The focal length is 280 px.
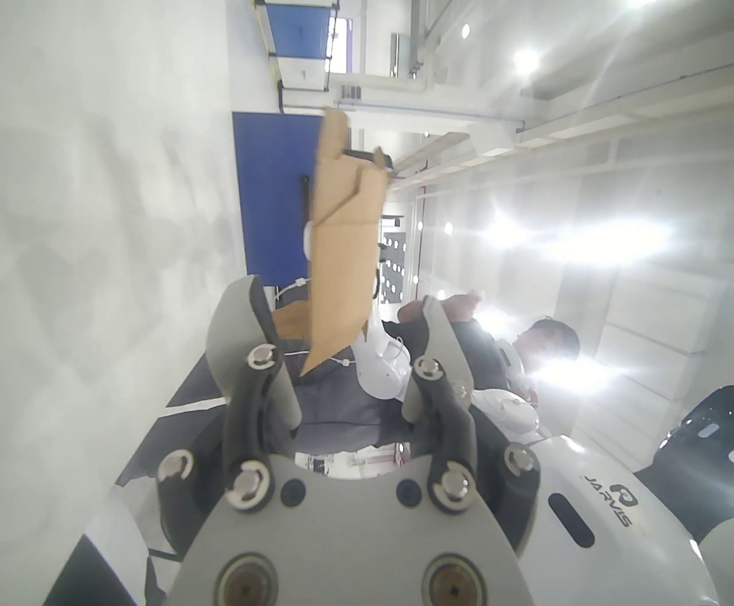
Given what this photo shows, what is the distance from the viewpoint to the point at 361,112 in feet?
16.528

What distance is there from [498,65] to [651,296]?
4483mm

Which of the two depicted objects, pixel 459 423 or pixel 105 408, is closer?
pixel 459 423

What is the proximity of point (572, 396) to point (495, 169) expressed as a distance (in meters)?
4.774

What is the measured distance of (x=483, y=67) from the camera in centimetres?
464.5

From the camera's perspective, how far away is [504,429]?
54.2cm

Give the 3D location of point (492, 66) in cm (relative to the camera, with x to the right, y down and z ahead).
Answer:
(237.5, -411.8, 452.2)

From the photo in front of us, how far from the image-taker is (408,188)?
24.979 feet

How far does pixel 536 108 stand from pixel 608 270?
3.052 meters

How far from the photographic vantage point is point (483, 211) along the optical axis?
6.090 meters

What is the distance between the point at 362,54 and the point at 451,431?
706.0cm

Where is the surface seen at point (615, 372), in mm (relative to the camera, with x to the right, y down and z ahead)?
(4352, 1181, 4364)

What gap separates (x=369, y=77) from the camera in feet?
16.186

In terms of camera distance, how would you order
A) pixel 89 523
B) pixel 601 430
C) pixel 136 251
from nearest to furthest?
pixel 89 523
pixel 136 251
pixel 601 430

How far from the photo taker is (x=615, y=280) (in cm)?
422.3

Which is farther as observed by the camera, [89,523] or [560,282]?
[560,282]

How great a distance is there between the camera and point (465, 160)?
5.809 metres
